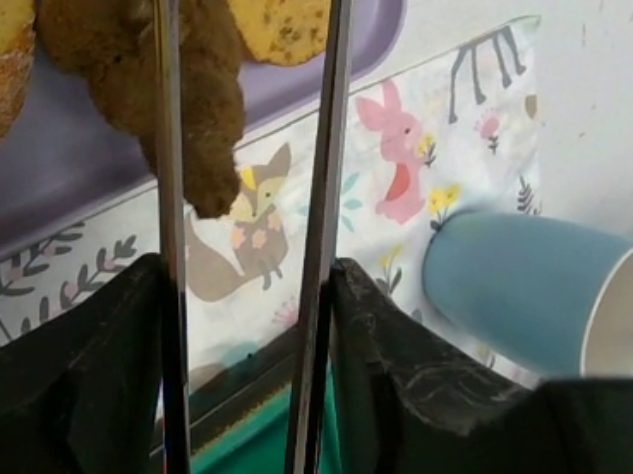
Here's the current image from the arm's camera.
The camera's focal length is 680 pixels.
Depth check: is the spot at column 112, row 88 in front of the spot at column 488, row 38 from the camera's point of view? Reply YES or NO. YES.
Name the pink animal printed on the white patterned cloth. A rabbit.
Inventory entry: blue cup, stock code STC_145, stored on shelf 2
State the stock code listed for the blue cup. STC_145
depth from camera for the spot at column 601, row 57
Report lengths in mm. Roughly is fine. Leave out the unit. 458
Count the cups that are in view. There is one cup in view.
Can you tell how far the spot at column 122, row 19 is from the camera in mm? Roughly is fine. Leave out the unit. 177
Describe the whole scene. Two metallic gripper fingers reach over a white surface with a cloth printed with animals and plants. A purple tray at the top left holds a lumpy brown item and yellowish pieces, while a light blue cup lies on its side at the right. Part of something green shows at the bottom.
